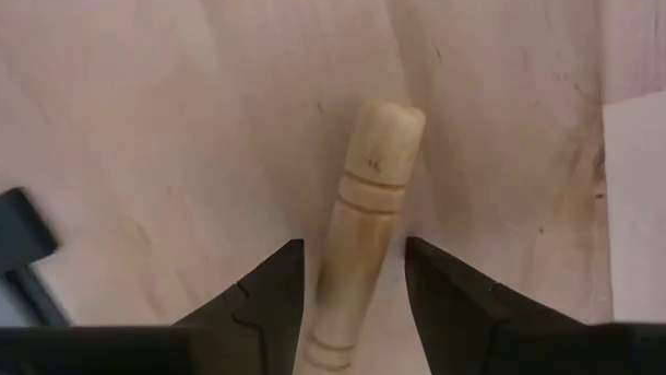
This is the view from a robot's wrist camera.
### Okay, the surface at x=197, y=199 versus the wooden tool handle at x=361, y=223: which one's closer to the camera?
The wooden tool handle at x=361, y=223.

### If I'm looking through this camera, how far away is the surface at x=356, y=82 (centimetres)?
Approximately 9.5 centimetres.

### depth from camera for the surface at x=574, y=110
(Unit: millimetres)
Approximately 91 millimetres.

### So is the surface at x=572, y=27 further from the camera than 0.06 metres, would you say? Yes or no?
Yes.

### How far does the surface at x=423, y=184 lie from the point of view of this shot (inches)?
Approximately 4.0 inches.

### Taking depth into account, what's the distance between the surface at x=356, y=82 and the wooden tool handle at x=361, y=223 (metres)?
Approximately 0.037 metres.

